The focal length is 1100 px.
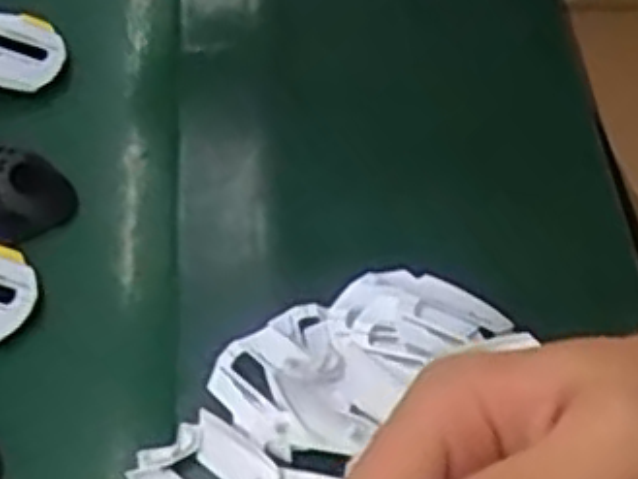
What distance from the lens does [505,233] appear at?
34.47 inches

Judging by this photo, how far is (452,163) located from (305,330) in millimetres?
225

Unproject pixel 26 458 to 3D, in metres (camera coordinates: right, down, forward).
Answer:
(-0.168, 0.129, 0.678)

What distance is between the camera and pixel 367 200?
0.780 metres

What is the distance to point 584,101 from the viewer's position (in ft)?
3.019

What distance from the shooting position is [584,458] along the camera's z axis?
0.806 ft

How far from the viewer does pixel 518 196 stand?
0.877 m

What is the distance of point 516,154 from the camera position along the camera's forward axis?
0.874m

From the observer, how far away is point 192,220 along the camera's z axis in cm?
76.4

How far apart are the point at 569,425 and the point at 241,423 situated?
40.0cm

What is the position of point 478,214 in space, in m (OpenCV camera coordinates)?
(0.125, -0.020, 0.854)

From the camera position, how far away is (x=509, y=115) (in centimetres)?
86.2

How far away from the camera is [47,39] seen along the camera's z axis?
0.875 meters

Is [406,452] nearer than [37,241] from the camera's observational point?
Yes

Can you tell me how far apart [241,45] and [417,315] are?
0.302m

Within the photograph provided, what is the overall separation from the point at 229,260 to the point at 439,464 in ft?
1.664

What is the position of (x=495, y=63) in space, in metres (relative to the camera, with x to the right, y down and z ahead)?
(0.139, -0.139, 0.852)

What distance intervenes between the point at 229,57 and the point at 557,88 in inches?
10.75

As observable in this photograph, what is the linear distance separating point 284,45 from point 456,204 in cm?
17.9
